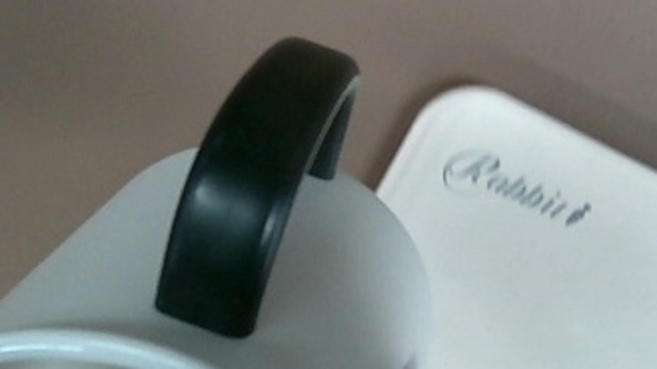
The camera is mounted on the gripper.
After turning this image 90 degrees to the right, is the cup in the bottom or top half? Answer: Top
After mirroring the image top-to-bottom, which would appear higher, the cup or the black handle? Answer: The cup
